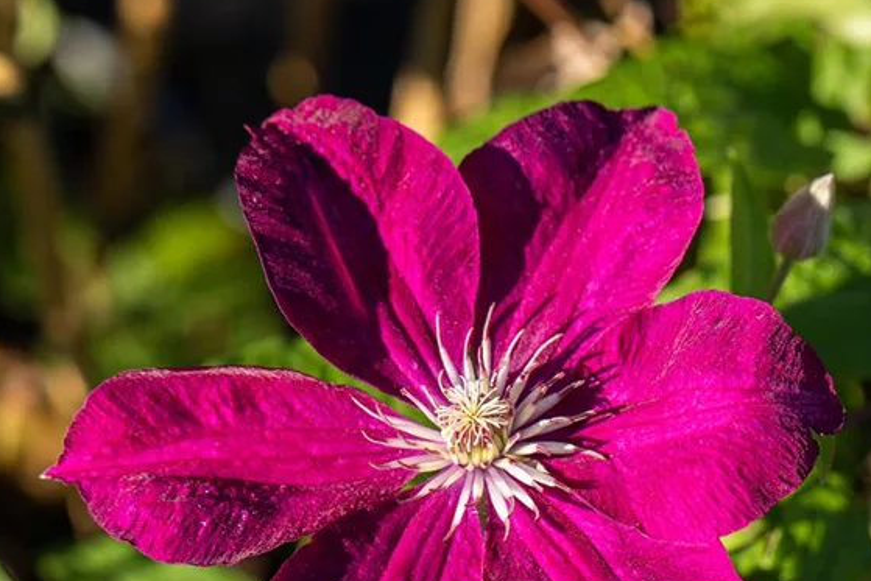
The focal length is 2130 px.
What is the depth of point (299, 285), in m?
0.343
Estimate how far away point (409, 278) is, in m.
0.355
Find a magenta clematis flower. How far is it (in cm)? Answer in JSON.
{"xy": [491, 464], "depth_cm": 35.7}
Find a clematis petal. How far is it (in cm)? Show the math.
Pixel: (222, 458)
Edges: (47, 474), (399, 455)
Apparent size = sqrt((399 - 47)^2 + (474 - 455)^2) = 353 px
Actual size: about 5.5 cm
Distance from the camera = focal length * actual size / apparent size = 2130 * 5.5 / 353 = 33.2 cm
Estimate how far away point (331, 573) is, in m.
0.337
